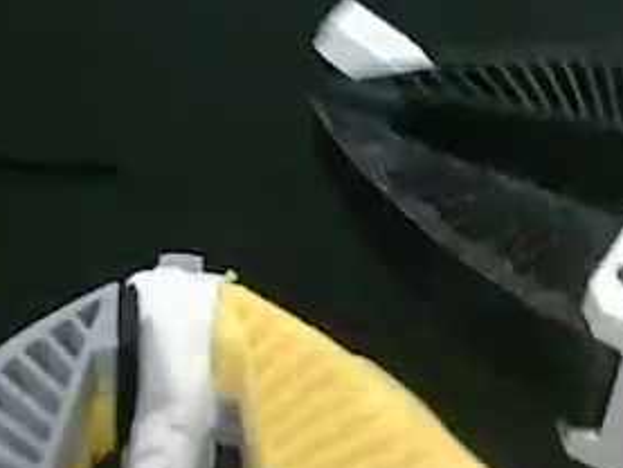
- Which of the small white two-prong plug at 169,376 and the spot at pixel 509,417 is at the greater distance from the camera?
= spot at pixel 509,417
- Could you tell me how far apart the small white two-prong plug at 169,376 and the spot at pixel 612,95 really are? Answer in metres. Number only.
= 0.090
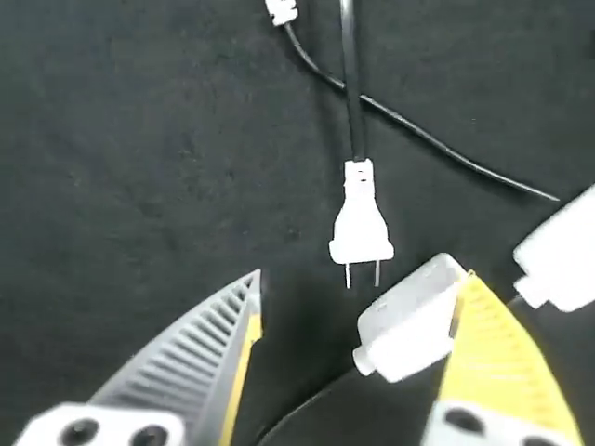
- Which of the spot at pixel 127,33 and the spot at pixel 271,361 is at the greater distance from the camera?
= spot at pixel 271,361
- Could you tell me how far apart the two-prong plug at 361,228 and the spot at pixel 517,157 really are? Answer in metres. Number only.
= 0.075
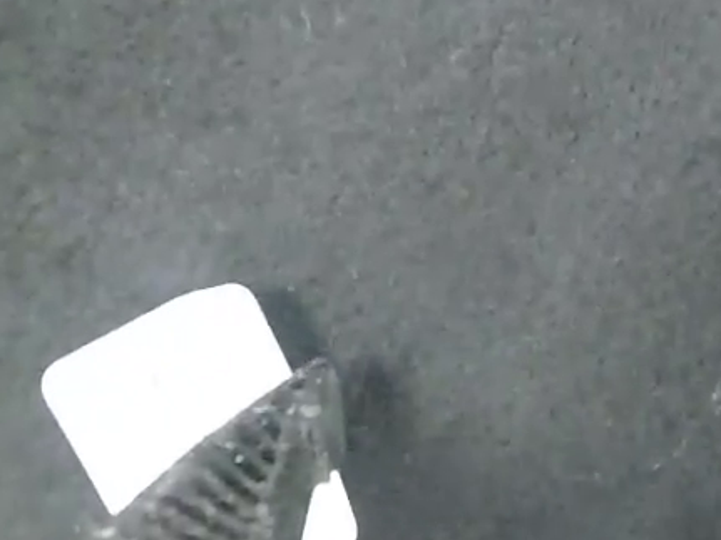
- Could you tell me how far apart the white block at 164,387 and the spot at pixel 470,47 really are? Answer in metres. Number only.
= 0.077
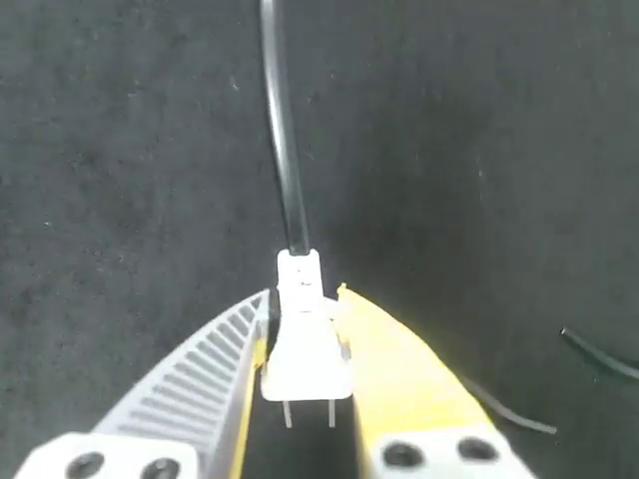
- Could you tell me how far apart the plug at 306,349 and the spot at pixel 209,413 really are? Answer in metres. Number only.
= 0.037
